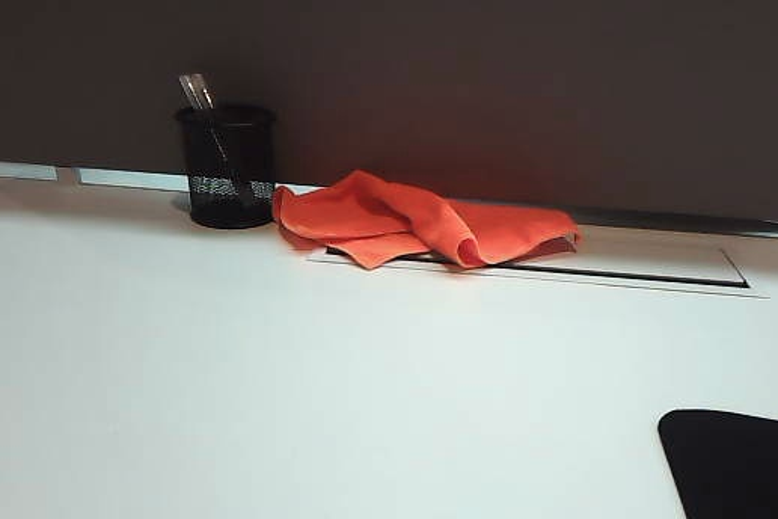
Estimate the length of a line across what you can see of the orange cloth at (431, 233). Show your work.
Actual size: about 26.5 cm
Edge pixels: (273, 201), (540, 255)
Size in the image = sqrt((540 - 273)^2 + (255 - 201)^2) = 272 px
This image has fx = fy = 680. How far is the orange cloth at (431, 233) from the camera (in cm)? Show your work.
Depth = focal length * actual size / size in the image = 680 * 26.5 / 272 = 66.2 cm
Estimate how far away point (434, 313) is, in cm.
52.8
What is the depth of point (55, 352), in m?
0.451
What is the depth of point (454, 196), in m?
0.716
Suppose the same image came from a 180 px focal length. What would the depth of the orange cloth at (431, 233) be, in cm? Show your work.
Depth = focal length * actual size / size in the image = 180 * 26.5 / 272 = 17.5 cm
